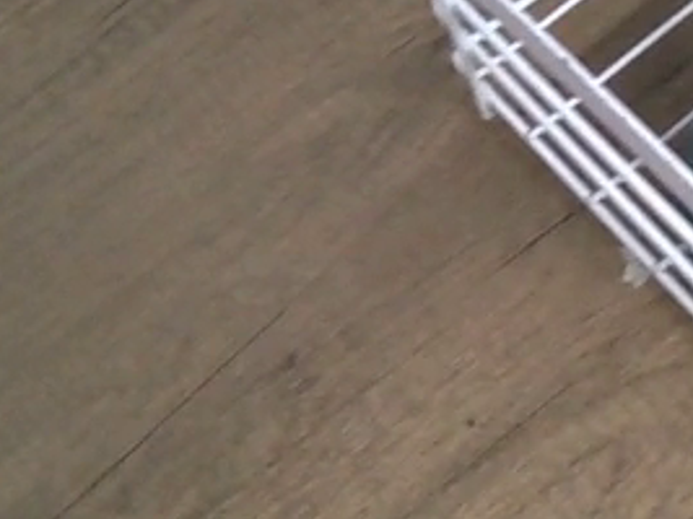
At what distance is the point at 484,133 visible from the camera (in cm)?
35.2

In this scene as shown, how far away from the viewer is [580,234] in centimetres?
33.5

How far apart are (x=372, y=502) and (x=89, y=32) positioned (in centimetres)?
20.3

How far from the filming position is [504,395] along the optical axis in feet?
1.047

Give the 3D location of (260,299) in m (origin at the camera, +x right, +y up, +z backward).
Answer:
(-0.027, -0.013, -0.341)

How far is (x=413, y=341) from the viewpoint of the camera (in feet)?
1.081

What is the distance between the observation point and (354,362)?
32.9 centimetres

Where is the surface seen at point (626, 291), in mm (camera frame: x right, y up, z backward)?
(92, -11, -326)

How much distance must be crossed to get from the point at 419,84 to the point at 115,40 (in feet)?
0.375

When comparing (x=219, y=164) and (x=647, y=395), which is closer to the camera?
(x=647, y=395)

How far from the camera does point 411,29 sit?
14.65 inches

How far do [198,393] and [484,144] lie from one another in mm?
127

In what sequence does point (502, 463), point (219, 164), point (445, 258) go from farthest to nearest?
point (219, 164)
point (445, 258)
point (502, 463)

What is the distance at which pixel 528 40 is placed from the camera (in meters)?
0.235

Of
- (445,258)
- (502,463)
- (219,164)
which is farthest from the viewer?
(219,164)

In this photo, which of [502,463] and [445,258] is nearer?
[502,463]

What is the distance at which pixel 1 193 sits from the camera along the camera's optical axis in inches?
14.48

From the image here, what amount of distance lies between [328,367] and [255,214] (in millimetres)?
60

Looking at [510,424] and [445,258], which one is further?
[445,258]

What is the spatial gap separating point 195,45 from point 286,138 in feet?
0.175

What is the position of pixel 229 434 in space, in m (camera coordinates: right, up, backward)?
(-0.036, -0.054, -0.326)

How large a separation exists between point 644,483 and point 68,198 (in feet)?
0.704

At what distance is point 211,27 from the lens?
382mm
